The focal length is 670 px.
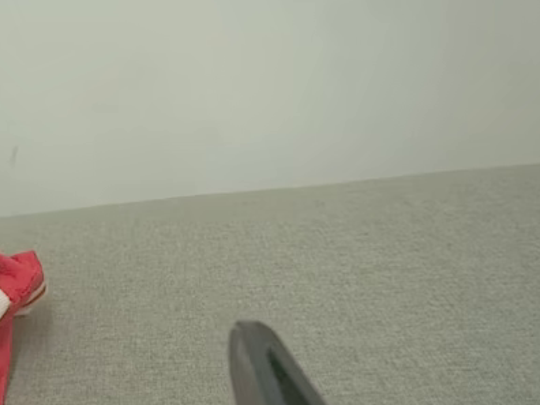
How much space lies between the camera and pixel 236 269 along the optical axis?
349mm

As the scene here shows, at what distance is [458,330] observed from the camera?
0.984ft

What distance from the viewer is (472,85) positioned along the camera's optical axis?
638mm

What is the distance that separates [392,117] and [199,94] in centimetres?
16.9

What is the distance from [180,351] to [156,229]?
13.7 centimetres

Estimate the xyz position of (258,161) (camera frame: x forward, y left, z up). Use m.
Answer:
(0.629, 0.012, 0.036)

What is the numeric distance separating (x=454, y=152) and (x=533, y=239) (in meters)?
0.28

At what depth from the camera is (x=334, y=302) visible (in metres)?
0.32

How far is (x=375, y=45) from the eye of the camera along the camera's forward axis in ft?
2.01

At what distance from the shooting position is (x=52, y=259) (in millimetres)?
366

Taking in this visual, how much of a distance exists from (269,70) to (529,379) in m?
0.39

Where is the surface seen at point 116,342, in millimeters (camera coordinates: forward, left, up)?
(285, 67, -61)

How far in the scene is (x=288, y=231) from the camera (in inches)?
15.62

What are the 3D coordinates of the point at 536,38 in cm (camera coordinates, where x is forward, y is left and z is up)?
(63.4, -21.3, 12.9)

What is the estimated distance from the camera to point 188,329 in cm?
29.6

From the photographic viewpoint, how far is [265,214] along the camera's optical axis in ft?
1.40

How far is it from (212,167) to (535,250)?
317mm

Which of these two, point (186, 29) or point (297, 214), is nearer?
point (297, 214)

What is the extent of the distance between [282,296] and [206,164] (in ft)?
1.04
